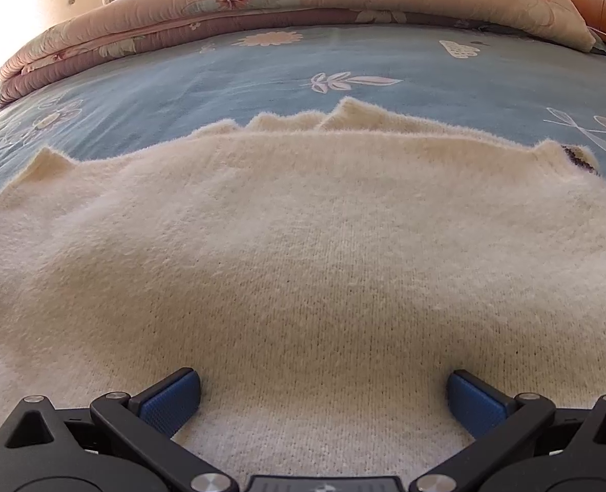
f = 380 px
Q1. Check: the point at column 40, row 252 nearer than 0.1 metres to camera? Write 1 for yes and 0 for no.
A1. 0

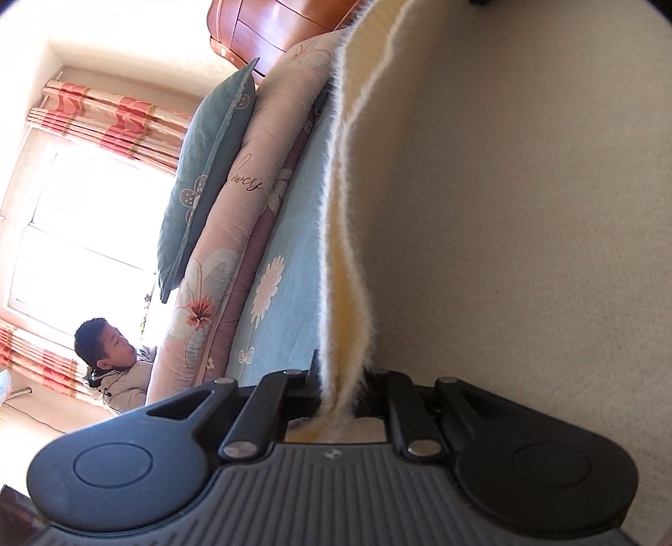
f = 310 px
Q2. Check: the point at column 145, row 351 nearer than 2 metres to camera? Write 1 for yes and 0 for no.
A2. 1

